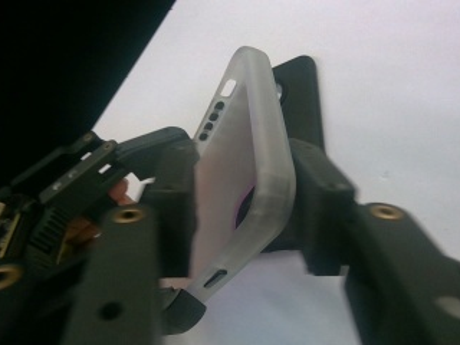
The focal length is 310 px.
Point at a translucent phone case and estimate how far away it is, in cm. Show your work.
Pixel: (245, 164)
Endpoints: (239, 271), (250, 48)
Span in pixels = √((250 − 239)² + (271 − 48)²) = 223 px
Physical span ≈ 7.4 cm
Depth = focal length × physical span / span in pixels = 310 × 7.4 / 223 = 10.3 cm
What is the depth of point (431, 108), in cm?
19.8
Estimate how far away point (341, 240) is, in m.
0.07
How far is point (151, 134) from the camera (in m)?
0.16
